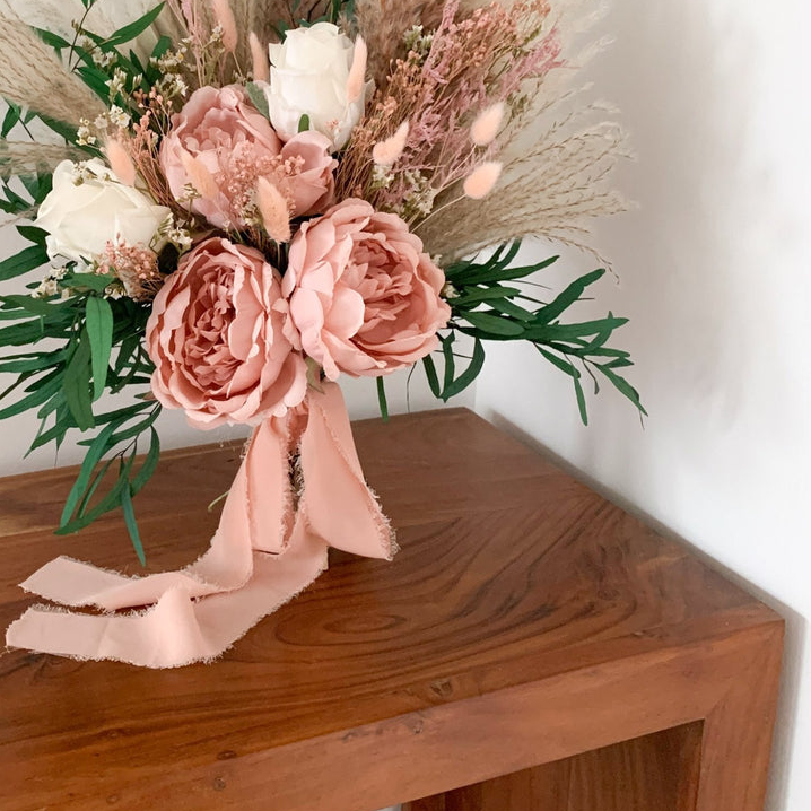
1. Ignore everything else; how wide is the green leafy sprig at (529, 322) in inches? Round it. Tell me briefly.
roughly 4 inches
